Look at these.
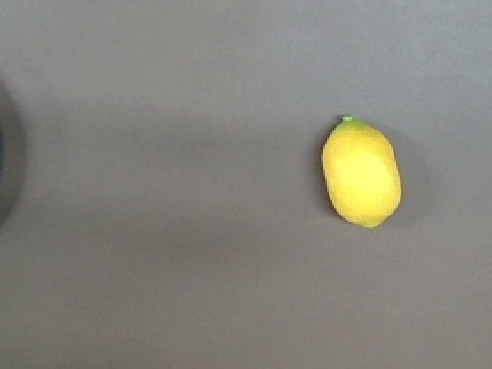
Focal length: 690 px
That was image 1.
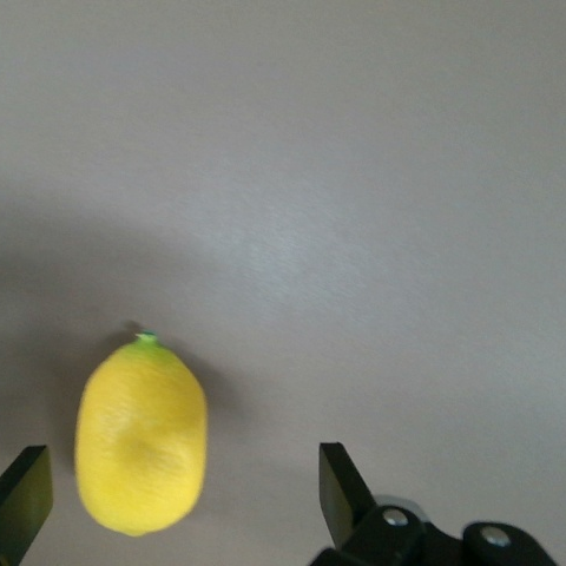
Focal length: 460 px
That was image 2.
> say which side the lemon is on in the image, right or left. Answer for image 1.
right
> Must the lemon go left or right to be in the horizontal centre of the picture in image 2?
right
